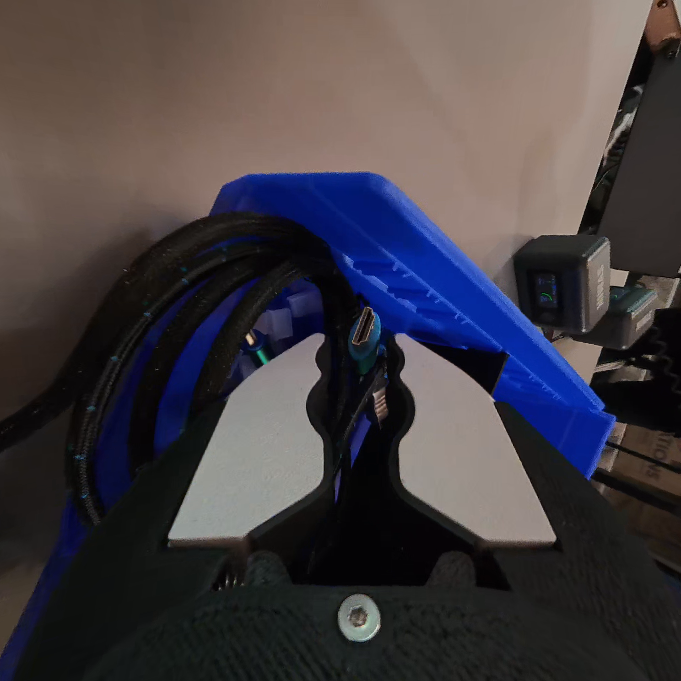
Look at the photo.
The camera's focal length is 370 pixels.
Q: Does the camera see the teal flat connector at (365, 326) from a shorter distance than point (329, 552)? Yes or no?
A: yes
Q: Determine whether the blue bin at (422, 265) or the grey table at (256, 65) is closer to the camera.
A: the blue bin
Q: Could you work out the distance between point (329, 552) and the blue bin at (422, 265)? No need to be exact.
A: 20 centimeters
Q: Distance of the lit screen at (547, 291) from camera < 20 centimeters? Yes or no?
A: no
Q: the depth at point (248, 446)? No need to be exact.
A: 8 centimeters
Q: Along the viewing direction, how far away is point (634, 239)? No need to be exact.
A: 42 centimeters
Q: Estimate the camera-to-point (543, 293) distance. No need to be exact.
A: 31 centimeters
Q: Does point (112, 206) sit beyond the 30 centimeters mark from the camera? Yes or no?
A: no
